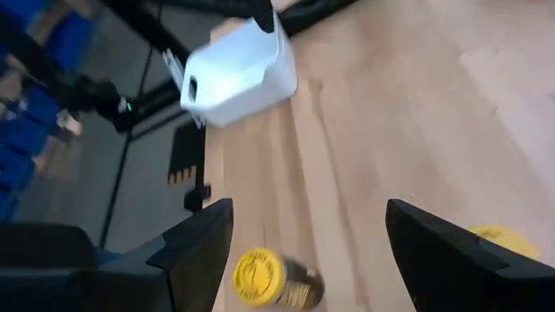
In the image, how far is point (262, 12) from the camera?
5.93 inches

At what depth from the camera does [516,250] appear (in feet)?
0.562

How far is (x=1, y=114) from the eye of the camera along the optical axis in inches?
103.13

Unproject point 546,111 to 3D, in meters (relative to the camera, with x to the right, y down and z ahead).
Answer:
(0.273, -0.046, 0.290)

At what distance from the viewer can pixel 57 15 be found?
3532 mm

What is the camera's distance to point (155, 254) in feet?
0.207

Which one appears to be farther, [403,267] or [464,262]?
[403,267]

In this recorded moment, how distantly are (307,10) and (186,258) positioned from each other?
554 mm

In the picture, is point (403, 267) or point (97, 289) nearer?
point (97, 289)

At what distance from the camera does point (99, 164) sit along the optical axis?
244.3 centimetres

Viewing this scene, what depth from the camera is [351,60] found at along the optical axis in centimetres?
45.7

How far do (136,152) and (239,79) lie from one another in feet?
6.434

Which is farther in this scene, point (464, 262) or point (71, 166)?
point (71, 166)

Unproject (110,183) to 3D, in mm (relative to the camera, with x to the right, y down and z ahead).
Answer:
(-1258, 211, 2203)

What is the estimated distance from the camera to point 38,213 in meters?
2.628

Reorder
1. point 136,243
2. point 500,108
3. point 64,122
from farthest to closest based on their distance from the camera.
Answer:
point 64,122 > point 136,243 > point 500,108

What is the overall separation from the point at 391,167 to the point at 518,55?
0.629 feet

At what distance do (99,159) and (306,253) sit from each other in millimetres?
2644

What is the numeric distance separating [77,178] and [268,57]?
2.652m

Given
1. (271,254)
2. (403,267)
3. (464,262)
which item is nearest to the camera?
(464,262)

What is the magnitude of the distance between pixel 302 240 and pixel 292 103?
22.5cm

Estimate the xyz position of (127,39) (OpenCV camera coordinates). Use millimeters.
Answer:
(-1800, -1406, 3523)

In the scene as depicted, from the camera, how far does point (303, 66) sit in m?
0.510
